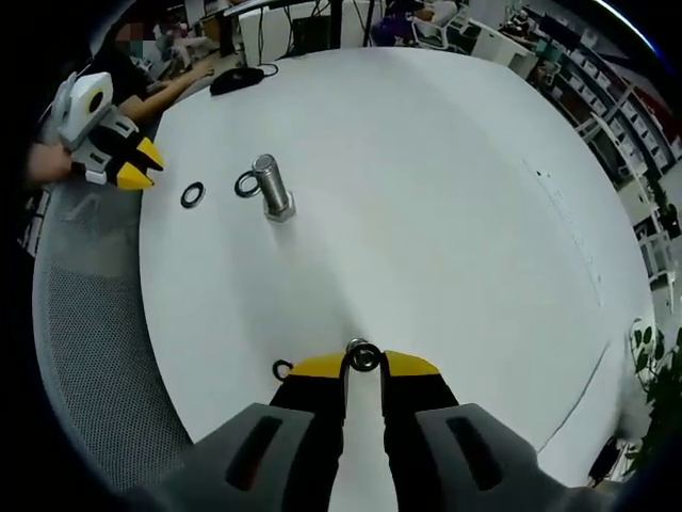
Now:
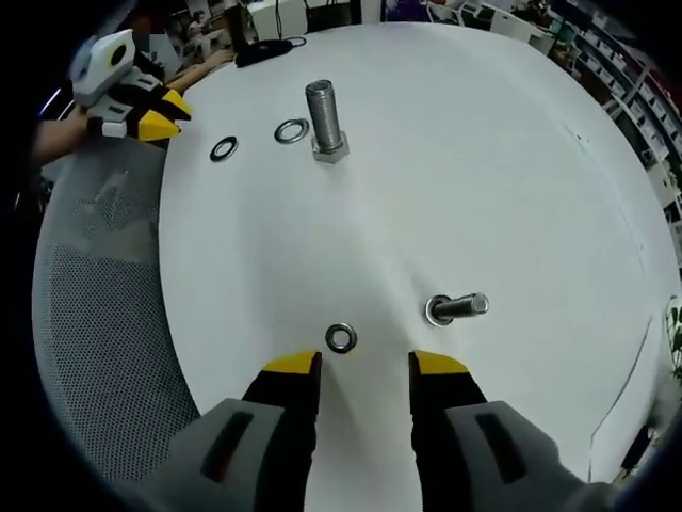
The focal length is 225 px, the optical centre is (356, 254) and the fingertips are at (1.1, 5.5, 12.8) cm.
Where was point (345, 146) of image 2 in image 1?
[292, 208]
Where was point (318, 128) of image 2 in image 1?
[267, 194]
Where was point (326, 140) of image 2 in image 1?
[275, 203]
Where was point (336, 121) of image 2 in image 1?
[282, 188]
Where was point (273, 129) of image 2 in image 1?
[234, 179]
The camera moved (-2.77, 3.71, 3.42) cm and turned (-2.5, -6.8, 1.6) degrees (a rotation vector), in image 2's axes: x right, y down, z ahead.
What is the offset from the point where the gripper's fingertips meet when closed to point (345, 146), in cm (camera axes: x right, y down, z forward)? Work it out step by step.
In image 1: (292, 208)
Lens distortion: too large to triangulate
Estimated depth ~ 16.9 cm
Right of the camera ~ -0.9 cm
Down from the camera ~ -8.8 cm
From the fingertips = (right, down, depth) - fingertips = (-0.9, -8.8, 16.9) - (1.1, 5.5, 12.8) = (-2.0, -14.3, 4.1) cm
If I closed now, would that point be between the fingertips? no
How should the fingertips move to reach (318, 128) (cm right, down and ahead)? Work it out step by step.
In image 1: (267, 194)
Lens distortion: too large to triangulate
Estimated depth ~ 14.9 cm
Right of the camera ~ -2.9 cm
Down from the camera ~ -9.5 cm
From the fingertips = (right, down, depth) - fingertips = (-2.9, -9.5, 14.9) - (1.1, 5.5, 12.8) = (-4.0, -15.0, 2.1) cm
If I closed now, would that point be between the fingertips? no
